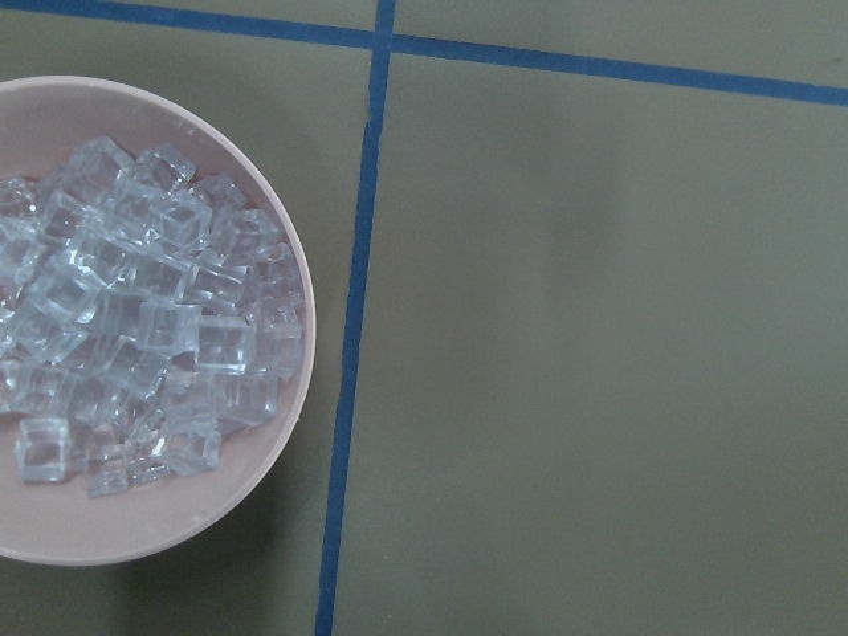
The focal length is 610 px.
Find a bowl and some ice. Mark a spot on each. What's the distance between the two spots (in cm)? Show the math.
Bowl: pixel (51, 524), depth ≈ 28.2 cm
Ice: pixel (43, 447), depth ≈ 30.3 cm
Gap in the image plane ≈ 3.5 cm
Depth gap = 30.3 - 28.2 = 2.1 cm
Total distance = √(gap in the image plane² + depth gap²) = √(3.5² + 2.1²) = 4.1 cm
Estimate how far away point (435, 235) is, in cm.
35.3
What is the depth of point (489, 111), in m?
0.350
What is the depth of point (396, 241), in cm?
35.2
